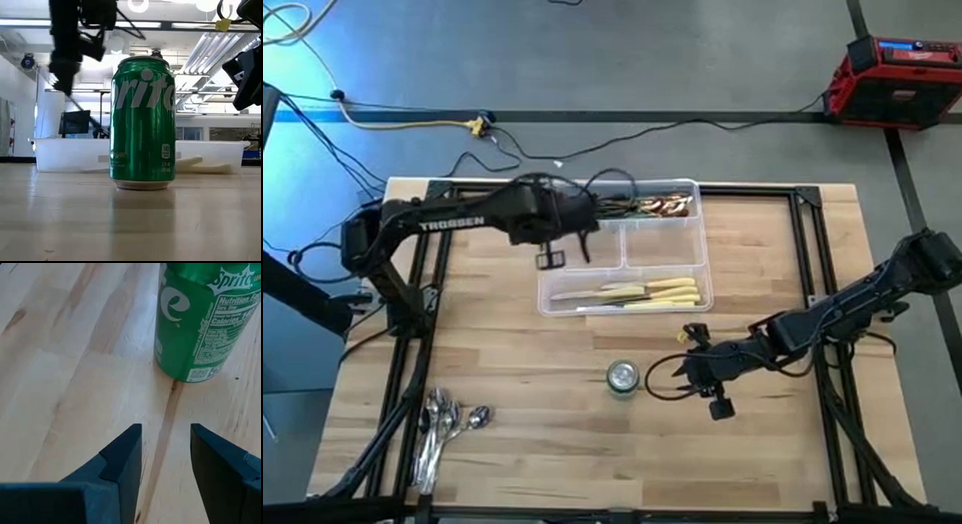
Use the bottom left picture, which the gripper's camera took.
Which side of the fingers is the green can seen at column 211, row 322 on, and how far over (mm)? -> Right: 27 millimeters
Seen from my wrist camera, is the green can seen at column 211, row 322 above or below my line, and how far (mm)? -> Up: 47 millimeters
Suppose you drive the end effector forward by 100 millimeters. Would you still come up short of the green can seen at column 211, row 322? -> No
